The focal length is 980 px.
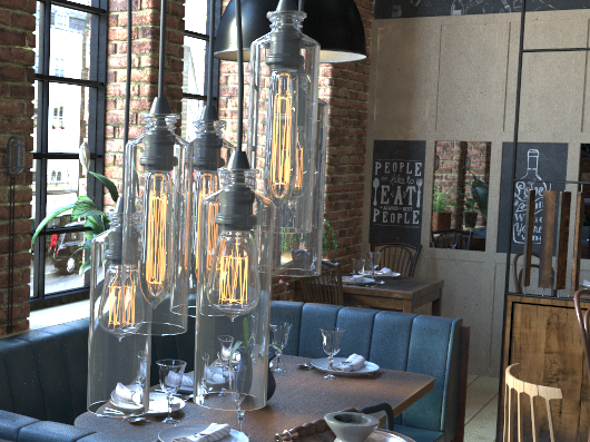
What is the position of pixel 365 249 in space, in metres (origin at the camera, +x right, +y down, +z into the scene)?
(0.51, 0.22, 7.56)

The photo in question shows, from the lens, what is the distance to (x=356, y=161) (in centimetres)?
734

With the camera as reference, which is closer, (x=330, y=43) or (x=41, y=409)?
(x=330, y=43)

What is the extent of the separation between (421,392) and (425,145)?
12.3 ft

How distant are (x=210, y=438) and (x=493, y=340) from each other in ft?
15.2

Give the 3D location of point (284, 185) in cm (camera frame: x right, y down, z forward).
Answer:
(-1, -4, 111)

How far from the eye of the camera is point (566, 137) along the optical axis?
7026mm

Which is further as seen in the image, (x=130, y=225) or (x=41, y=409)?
(x=41, y=409)

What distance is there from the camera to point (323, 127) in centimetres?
124

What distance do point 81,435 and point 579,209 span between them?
11.6 feet

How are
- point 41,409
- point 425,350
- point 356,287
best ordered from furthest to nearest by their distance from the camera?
point 356,287 > point 425,350 > point 41,409

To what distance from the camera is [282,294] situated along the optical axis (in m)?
6.17

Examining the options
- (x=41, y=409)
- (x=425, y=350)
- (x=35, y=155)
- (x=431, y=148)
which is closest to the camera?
(x=41, y=409)

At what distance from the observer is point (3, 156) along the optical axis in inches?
138

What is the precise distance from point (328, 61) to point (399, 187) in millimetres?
3879

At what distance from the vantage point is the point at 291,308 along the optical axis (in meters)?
4.70

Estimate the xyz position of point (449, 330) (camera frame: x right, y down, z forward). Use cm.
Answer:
(65, 47, 446)

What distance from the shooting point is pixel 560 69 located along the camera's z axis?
277 inches

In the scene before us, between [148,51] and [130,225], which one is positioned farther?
[148,51]

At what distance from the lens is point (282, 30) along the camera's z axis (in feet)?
3.69

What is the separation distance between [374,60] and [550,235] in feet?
8.33

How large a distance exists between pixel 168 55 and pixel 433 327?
5.70 ft

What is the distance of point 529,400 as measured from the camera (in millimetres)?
5440
